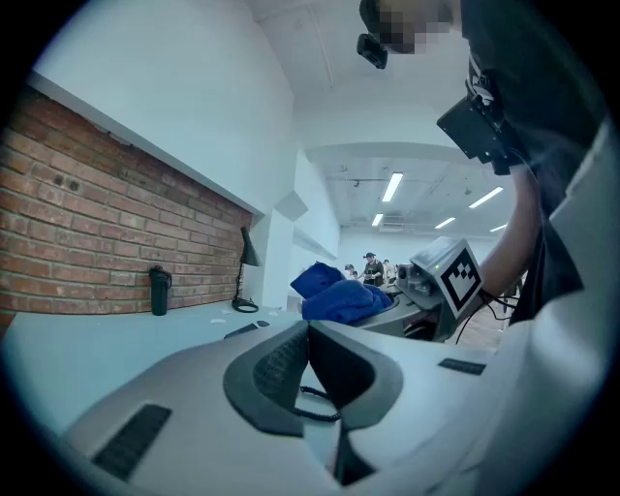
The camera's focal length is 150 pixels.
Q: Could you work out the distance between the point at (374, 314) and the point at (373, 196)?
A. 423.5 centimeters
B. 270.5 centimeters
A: A
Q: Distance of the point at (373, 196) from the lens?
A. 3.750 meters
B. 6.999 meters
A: A
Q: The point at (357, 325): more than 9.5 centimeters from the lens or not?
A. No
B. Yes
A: B
